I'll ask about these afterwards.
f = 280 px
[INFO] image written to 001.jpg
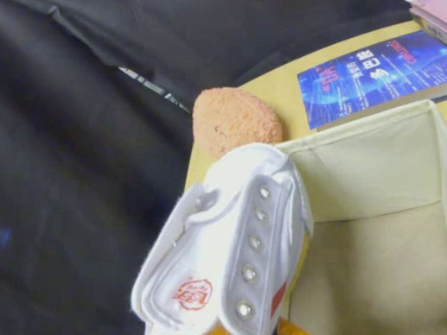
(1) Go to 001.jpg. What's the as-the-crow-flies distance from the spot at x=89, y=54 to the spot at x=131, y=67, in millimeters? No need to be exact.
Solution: 136 mm
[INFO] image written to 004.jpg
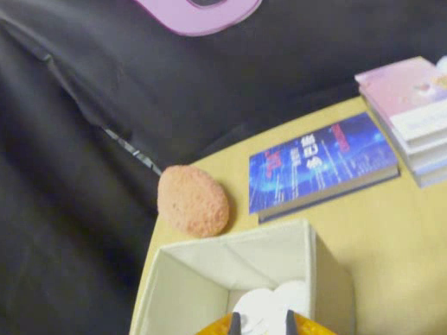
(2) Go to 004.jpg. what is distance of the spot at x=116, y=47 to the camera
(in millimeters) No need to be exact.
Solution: 660 mm
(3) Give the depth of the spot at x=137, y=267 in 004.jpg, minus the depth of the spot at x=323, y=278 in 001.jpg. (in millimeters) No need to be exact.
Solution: 458 mm
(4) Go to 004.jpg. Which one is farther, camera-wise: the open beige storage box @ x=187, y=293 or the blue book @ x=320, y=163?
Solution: the blue book
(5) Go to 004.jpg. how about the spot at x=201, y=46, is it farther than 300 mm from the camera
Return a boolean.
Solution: true
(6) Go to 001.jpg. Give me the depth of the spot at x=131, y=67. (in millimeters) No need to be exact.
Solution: 745 mm
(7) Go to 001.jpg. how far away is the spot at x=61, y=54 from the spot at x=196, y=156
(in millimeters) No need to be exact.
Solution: 494 mm
